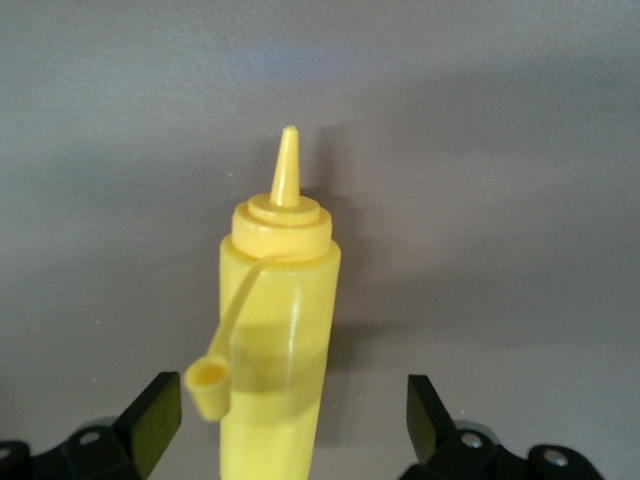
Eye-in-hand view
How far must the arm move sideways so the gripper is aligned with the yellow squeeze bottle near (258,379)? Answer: 15 mm left, approximately.
